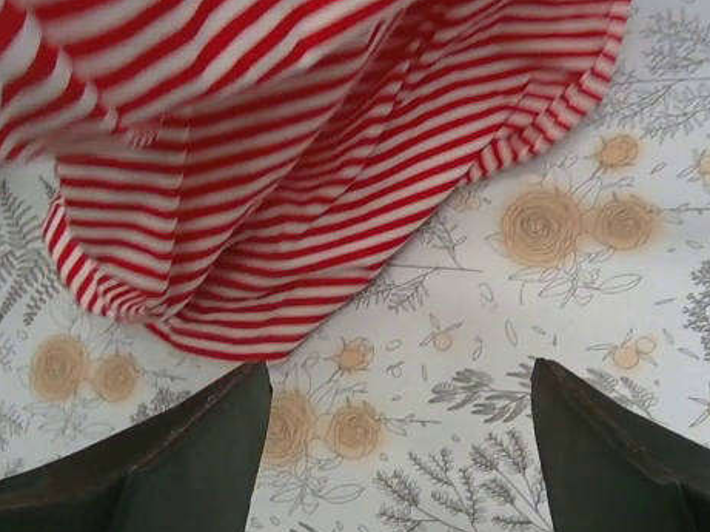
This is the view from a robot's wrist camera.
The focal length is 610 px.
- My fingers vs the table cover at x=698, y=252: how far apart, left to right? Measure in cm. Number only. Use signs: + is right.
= 14.3
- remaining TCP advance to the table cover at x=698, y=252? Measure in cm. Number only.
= 12.5
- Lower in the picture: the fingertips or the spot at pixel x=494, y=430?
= the spot at pixel x=494, y=430
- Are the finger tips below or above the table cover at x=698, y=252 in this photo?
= below
